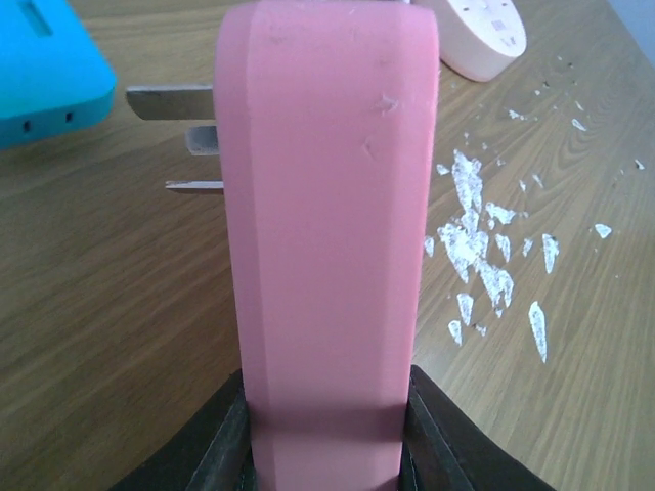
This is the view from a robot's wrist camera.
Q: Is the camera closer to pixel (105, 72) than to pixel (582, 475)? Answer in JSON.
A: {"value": true}
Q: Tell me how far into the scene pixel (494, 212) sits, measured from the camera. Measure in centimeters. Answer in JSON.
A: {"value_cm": 25.9}
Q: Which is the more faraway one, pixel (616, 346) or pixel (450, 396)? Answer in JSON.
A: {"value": "pixel (616, 346)"}
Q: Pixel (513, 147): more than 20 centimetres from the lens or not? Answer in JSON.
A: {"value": true}
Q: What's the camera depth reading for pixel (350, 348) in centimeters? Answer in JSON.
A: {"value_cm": 6.5}
